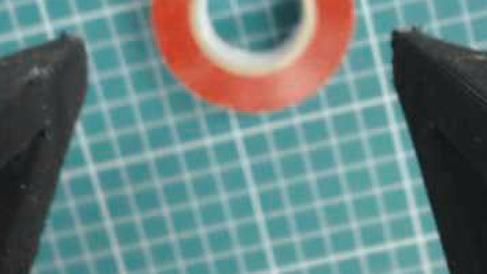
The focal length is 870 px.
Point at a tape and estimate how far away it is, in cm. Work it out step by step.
Pixel: (240, 80)
Opposite edges: (152, 11), (353, 11)
Size in pixels = 353 − 152 = 201 px
Physical size ≈ 6.1 cm
Depth = focal length × physical size / size in pixels = 870 × 6.1 / 201 = 26.4 cm
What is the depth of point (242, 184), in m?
0.30
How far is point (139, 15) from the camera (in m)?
0.29
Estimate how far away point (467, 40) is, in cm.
28.6
